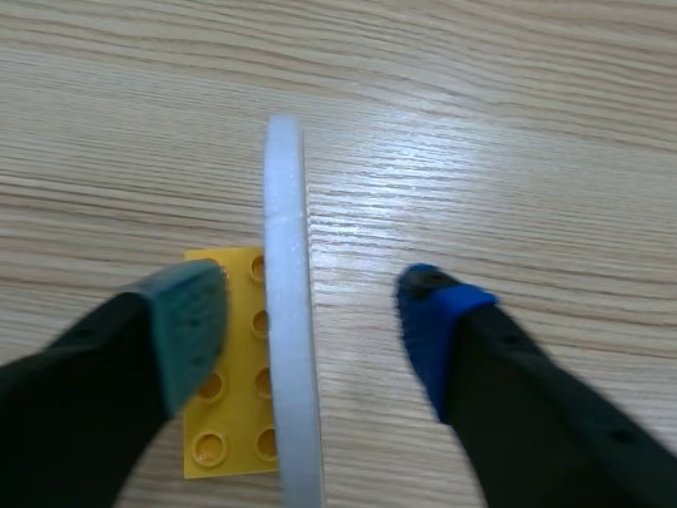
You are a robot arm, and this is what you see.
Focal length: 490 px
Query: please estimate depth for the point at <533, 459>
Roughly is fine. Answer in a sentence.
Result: From the viewpoint of this photo, the point at <533, 459> is 83 millimetres away.
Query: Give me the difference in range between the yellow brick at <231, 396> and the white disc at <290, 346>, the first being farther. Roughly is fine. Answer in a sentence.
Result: Measured from the camera, the yellow brick at <231, 396> sits behind the white disc at <290, 346> by 60 millimetres.
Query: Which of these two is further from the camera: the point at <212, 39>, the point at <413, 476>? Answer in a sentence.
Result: Comparing how far the point at <212, 39> and the point at <413, 476> are from the camera, the farther is the point at <212, 39>.
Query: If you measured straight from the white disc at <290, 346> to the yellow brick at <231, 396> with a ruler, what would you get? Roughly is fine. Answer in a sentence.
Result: Between the white disc at <290, 346> and the yellow brick at <231, 396>, the distance is 69 millimetres.
